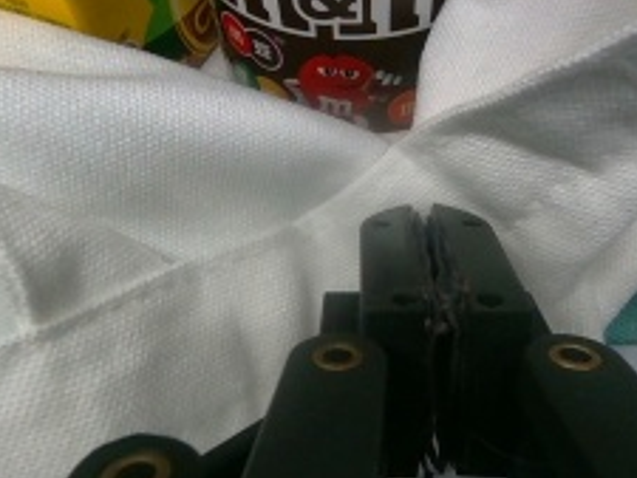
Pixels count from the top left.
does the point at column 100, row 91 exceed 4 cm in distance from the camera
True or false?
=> true
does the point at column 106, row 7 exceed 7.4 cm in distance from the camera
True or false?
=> true
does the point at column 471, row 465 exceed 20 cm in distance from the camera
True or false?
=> false
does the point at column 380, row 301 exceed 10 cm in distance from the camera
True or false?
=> false
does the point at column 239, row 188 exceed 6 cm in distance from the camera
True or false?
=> true
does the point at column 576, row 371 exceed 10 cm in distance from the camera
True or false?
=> false
